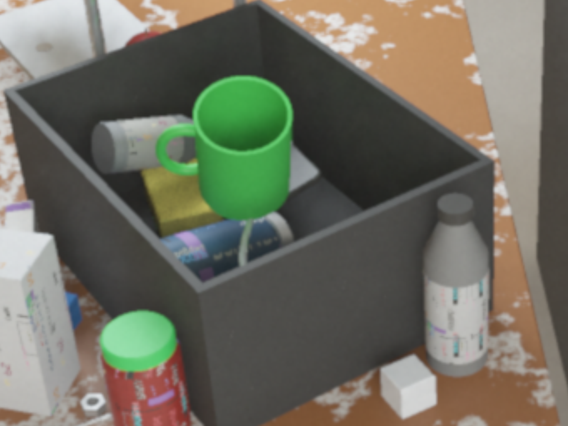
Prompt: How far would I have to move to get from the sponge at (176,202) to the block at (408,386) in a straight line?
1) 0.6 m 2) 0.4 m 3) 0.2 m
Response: 2

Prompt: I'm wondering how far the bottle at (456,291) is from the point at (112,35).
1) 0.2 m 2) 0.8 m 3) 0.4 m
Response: 2

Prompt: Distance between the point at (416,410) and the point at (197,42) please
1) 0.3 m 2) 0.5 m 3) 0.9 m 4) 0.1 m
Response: 2

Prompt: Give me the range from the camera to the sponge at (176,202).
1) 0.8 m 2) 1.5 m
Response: 2

